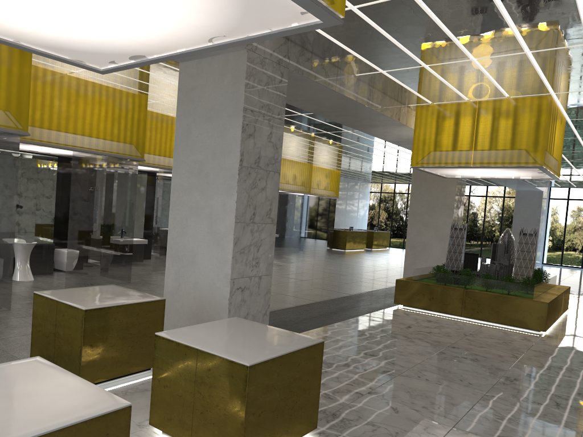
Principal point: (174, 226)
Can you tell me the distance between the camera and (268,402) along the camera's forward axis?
489 centimetres

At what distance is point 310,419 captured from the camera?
558 cm

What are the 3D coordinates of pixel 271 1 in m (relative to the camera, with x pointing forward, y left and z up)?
(3.57, -0.73, 1.65)

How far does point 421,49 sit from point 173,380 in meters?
8.04

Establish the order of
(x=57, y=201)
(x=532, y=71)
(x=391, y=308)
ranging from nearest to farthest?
(x=532, y=71)
(x=391, y=308)
(x=57, y=201)

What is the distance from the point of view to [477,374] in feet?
28.0

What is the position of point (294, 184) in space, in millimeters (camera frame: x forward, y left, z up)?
(30905, -7682, 2625)

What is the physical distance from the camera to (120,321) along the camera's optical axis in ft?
22.5

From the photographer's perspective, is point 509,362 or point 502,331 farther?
point 502,331

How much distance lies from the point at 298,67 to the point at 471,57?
347 centimetres

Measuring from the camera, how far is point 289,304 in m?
13.8

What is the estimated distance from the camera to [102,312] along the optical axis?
6.62 m

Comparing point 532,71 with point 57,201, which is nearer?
point 532,71

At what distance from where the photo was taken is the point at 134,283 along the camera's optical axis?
15.3 metres

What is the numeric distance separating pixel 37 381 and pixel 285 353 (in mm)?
2562

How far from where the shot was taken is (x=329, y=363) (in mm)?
8583

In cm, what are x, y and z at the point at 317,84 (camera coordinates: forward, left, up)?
(1034, -307, 301)

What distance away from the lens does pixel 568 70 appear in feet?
32.4

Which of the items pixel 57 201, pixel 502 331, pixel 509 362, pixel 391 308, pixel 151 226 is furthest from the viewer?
pixel 151 226

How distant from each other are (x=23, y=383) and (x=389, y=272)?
23.4 m

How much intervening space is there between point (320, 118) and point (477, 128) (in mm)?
5033

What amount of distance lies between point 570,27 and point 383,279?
14.4 metres
